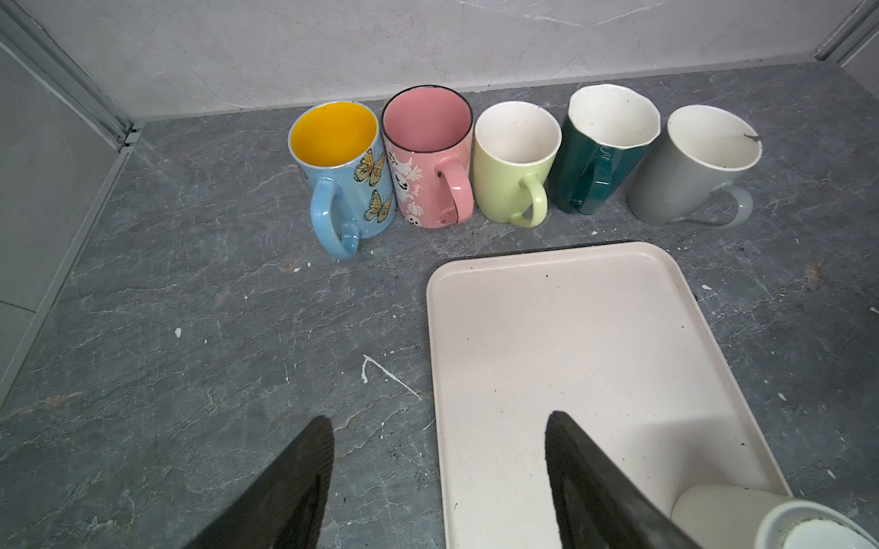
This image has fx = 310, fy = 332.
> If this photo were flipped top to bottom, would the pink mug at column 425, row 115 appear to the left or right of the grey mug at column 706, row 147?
Left
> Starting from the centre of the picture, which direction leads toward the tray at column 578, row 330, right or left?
Right
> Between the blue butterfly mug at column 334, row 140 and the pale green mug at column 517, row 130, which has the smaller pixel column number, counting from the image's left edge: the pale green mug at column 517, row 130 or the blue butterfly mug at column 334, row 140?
The blue butterfly mug
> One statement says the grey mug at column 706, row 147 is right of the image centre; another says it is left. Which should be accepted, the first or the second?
The first
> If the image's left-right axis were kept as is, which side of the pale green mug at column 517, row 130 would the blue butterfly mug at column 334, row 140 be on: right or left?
Left
